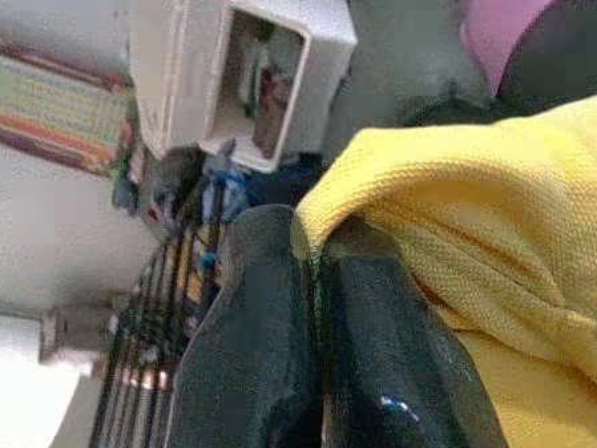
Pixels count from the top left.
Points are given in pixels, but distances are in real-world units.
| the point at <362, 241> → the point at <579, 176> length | 4.4 cm |
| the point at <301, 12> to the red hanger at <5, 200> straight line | Red hanger not visible |
